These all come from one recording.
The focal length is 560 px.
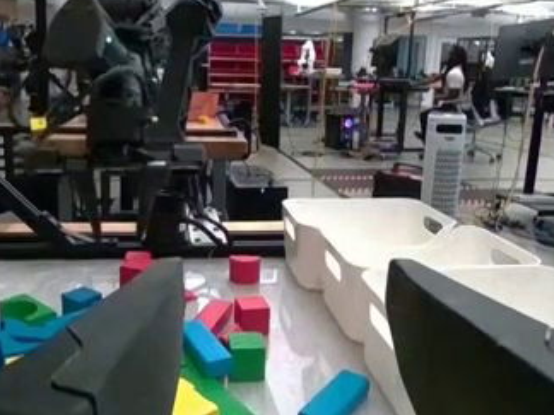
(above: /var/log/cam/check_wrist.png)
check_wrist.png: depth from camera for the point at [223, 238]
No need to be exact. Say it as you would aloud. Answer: Seventy-nine centimetres
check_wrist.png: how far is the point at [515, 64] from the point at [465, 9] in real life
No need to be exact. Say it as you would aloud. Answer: One hundred forty-four centimetres
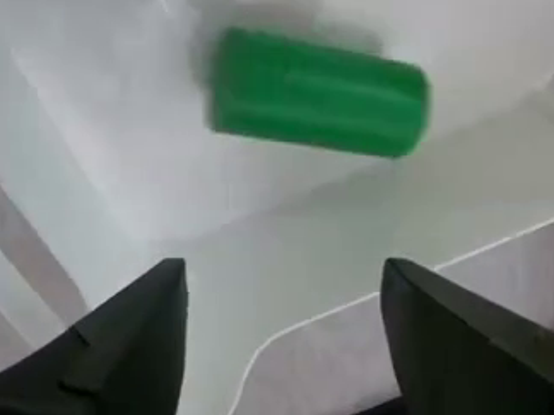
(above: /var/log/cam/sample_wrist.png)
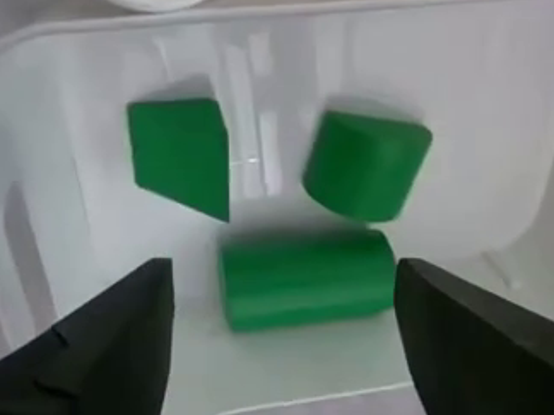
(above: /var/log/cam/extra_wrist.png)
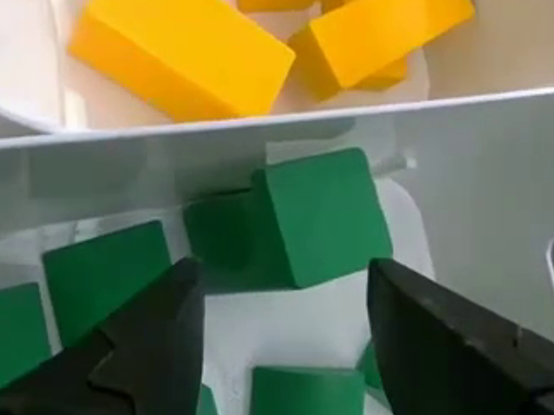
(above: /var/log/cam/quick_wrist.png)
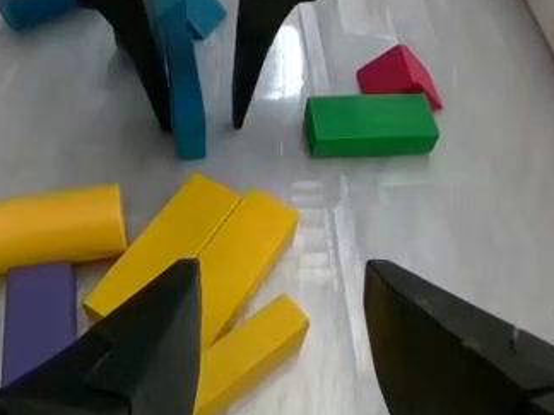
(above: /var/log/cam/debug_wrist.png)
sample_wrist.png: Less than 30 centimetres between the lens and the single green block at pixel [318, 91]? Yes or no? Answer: Yes
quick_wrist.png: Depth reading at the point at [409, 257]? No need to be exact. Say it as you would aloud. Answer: Twenty-two centimetres
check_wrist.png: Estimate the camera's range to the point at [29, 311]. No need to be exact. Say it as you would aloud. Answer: Fifty-two centimetres
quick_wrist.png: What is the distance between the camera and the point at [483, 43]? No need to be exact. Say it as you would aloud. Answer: Twenty-two centimetres
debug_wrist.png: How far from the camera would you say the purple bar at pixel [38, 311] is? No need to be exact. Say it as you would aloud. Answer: Twenty centimetres
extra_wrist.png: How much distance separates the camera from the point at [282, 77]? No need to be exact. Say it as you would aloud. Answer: Eighteen centimetres
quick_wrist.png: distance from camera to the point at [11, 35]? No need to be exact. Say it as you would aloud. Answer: Sixteen centimetres
